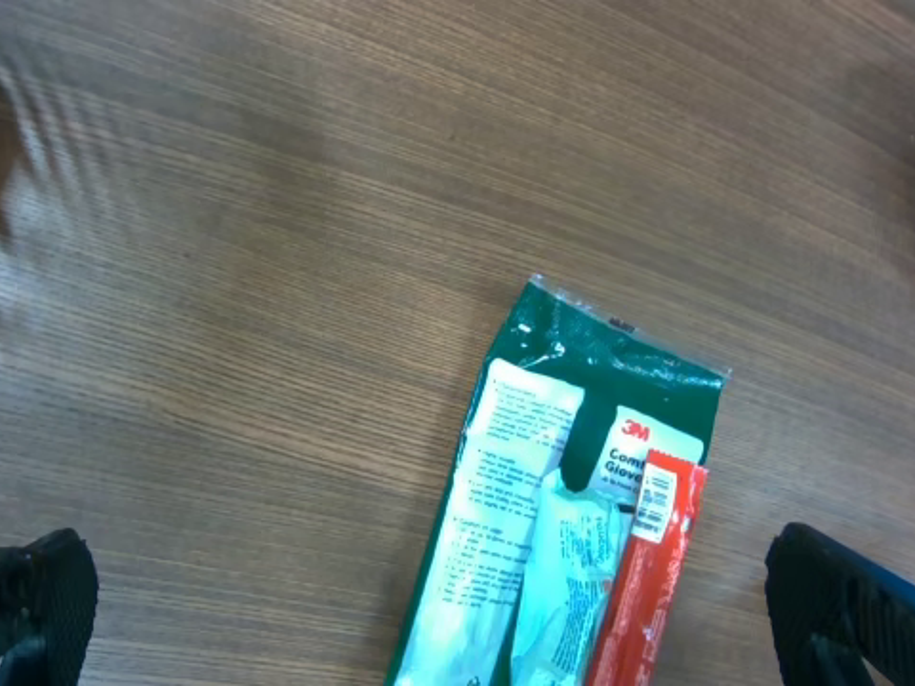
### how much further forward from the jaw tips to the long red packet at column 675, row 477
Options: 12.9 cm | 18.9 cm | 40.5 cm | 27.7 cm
18.9 cm

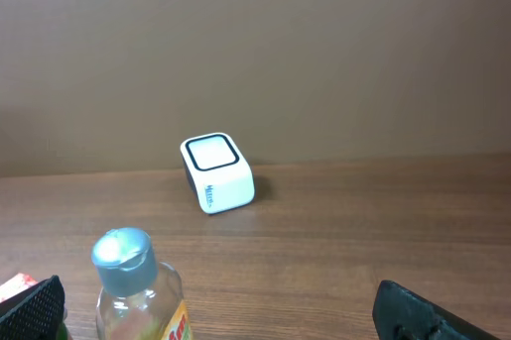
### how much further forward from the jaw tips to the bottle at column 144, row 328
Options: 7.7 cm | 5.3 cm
5.3 cm

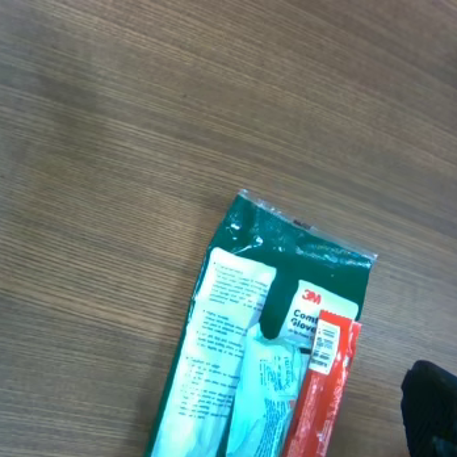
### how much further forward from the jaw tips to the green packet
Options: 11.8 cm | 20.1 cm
20.1 cm

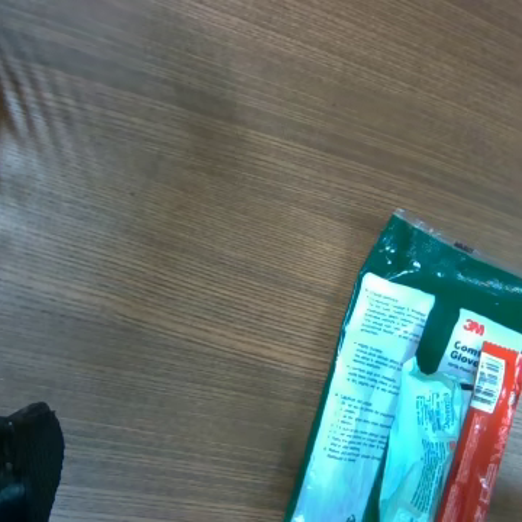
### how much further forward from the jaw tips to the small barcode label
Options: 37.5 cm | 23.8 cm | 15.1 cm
15.1 cm

